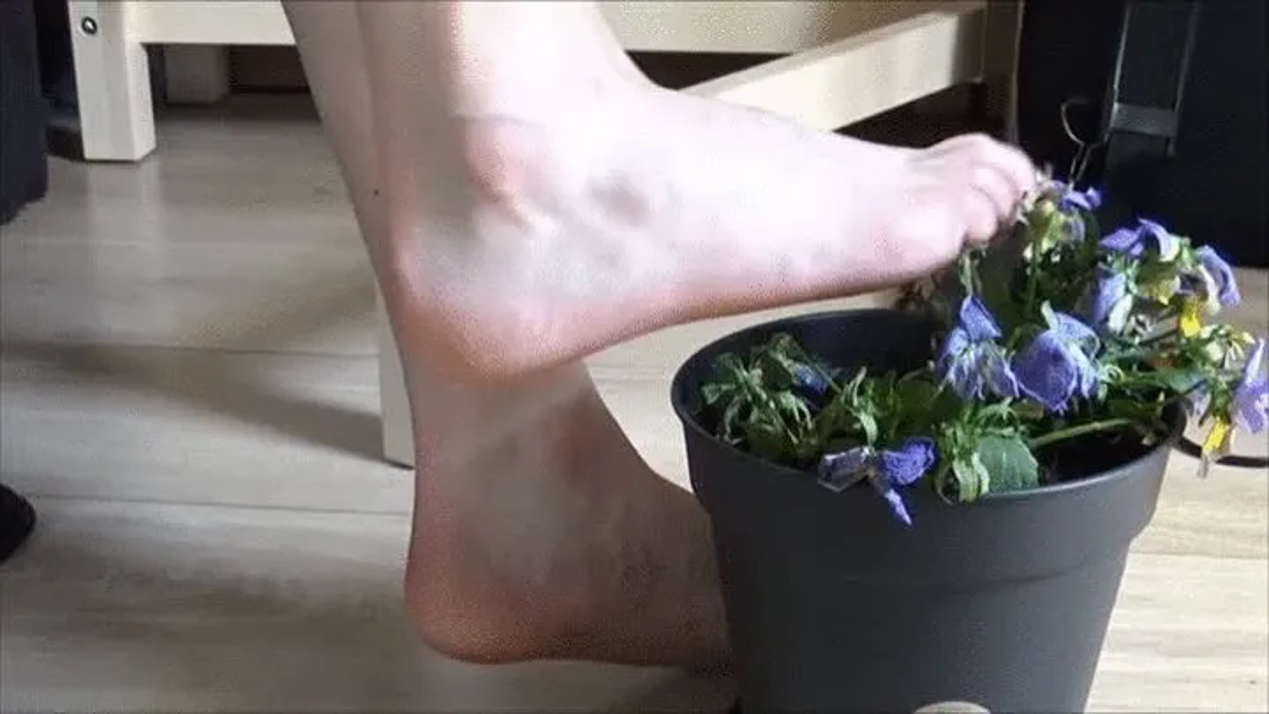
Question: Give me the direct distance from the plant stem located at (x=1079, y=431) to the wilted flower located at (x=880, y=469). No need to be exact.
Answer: Approx. 0.09m.

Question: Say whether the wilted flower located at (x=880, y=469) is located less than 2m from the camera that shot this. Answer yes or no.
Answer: Yes.

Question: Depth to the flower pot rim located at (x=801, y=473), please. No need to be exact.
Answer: Approx. 0.95m.

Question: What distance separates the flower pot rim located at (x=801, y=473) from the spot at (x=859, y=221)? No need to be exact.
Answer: Approx. 0.12m.

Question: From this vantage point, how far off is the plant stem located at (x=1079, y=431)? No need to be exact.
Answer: Approx. 0.97m.

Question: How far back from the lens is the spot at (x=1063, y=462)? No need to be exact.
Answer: Approx. 1.01m.

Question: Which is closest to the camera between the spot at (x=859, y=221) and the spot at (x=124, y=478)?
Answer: The spot at (x=859, y=221).

